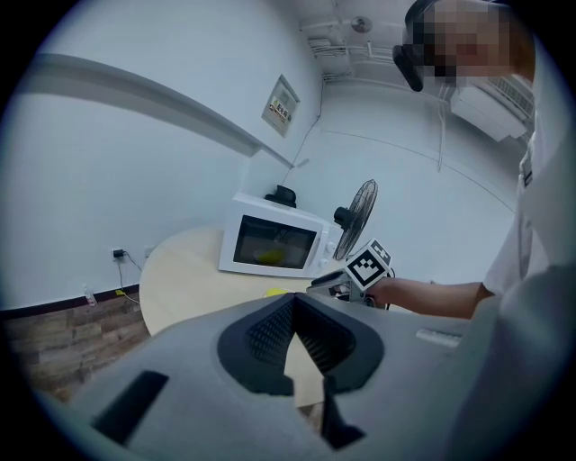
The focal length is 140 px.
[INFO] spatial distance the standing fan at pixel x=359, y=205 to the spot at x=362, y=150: 35.6 inches
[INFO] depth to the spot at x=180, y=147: 28.7 inches
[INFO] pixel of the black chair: can't see any black chair
